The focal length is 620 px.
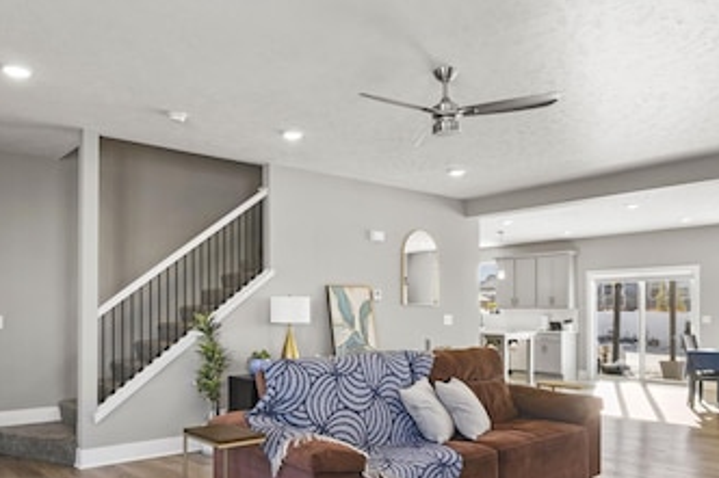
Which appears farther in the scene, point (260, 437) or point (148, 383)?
point (148, 383)

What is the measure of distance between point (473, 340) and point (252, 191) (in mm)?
3690

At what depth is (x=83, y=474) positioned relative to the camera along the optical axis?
477 centimetres

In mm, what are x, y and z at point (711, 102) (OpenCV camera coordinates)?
(2620, -981, 4888)

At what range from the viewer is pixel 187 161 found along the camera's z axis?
6.89 metres

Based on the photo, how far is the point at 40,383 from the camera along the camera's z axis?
242 inches

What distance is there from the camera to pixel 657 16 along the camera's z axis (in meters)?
3.52

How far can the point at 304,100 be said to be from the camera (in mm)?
4803

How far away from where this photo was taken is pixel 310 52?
13.0ft

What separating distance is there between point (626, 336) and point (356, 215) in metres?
7.52

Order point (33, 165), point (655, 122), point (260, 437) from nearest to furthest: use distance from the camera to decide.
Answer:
point (260, 437) < point (655, 122) < point (33, 165)

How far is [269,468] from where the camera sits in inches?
128

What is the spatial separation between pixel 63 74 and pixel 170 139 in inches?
64.7

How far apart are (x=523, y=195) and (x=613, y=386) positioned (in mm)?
4997

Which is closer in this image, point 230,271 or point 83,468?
point 83,468

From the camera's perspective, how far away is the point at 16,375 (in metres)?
5.99

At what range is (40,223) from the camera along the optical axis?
6351mm

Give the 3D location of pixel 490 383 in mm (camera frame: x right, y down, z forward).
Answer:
(1042, 1176, 4857)

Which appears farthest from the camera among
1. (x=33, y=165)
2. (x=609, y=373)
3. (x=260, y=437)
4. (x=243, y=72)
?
(x=609, y=373)

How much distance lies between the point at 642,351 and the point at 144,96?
10.7 metres

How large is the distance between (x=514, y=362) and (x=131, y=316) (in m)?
8.65

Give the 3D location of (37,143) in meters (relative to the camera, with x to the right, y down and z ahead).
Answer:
(-3.05, -0.87, 5.92)
